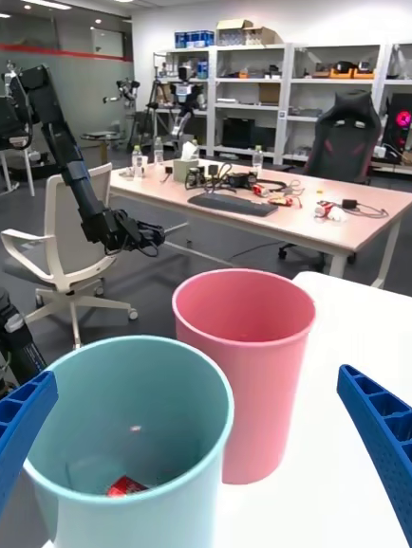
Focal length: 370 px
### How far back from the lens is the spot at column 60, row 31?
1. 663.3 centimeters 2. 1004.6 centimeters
1. 663.3 centimeters

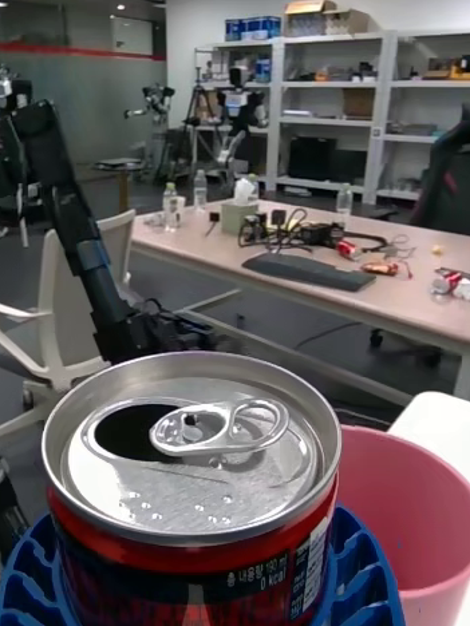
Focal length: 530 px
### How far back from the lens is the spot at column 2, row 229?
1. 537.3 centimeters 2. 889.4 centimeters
1. 537.3 centimeters

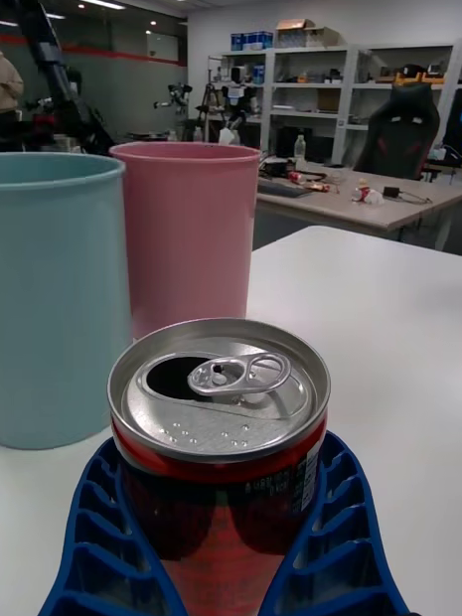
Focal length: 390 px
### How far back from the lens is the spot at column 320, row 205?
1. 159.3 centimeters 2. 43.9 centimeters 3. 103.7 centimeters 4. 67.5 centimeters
1. 159.3 centimeters

